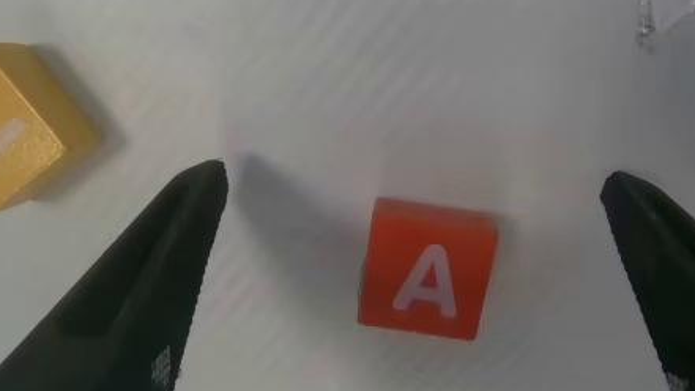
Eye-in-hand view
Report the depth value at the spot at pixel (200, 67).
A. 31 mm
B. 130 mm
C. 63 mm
B.
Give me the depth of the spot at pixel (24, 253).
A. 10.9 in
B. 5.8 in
B.
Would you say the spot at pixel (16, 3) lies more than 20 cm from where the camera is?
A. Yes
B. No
B.
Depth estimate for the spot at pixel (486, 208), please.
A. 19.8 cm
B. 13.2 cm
B.
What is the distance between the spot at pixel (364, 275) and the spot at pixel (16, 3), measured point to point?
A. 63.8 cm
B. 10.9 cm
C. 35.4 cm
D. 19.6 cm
B.
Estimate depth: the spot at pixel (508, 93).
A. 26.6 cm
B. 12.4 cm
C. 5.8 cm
B.
